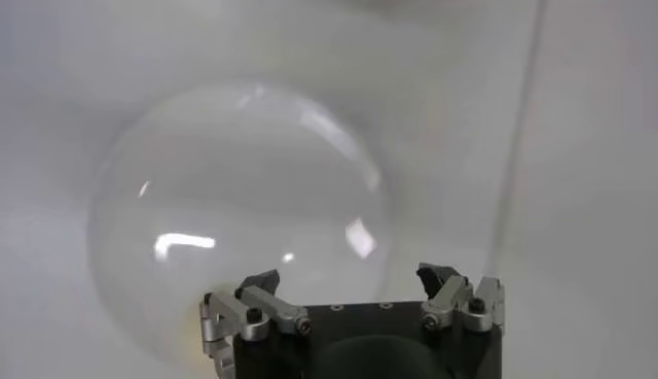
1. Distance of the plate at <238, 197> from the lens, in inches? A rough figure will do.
15 inches
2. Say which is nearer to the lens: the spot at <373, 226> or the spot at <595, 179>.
the spot at <373, 226>
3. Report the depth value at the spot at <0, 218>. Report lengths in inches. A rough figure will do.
13 inches
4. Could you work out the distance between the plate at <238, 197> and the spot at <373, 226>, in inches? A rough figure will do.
7 inches
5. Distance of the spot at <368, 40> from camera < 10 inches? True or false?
false
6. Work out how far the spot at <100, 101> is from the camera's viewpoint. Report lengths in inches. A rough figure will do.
14 inches
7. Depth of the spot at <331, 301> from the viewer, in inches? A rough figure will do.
16 inches
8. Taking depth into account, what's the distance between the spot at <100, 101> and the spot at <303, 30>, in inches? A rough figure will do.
9 inches
